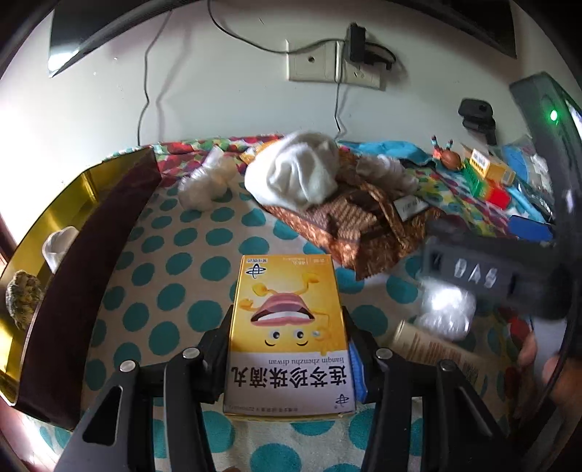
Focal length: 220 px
what depth is the spot at 249,130 at
A rough figure will do. Say it as you would aloud.
Three hundred eighty-three millimetres

what depth is the spot at 172,322 at
A rough figure will do. Say it as you would aloud.
One hundred twenty-seven millimetres

what depth is the spot at 319,364 at
A rough figure will do. Say it as you would aloud.
Seventy-eight millimetres

what depth is the spot at 452,235 at
A rough figure will do. Say it as you would aloud.
Ninety-eight millimetres

what depth is the spot at 348,183 at
A rough figure will do. Say it as you would aloud.
One hundred fifty-eight millimetres

